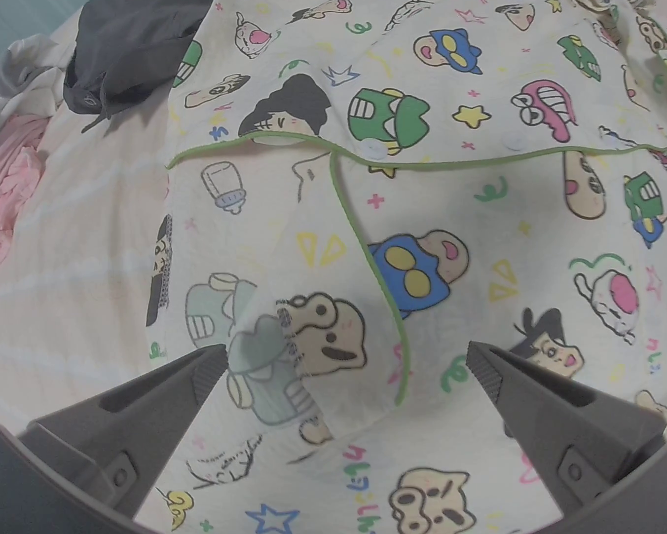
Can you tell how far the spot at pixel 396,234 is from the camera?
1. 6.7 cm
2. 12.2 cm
2
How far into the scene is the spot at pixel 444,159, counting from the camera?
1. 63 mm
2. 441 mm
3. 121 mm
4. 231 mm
3
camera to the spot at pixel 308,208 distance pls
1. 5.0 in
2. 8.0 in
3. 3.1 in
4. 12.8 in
1
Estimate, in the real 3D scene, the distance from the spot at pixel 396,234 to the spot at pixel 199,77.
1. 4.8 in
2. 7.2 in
2
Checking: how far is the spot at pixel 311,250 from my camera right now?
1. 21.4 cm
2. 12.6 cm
2
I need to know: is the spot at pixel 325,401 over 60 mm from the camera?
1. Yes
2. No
1
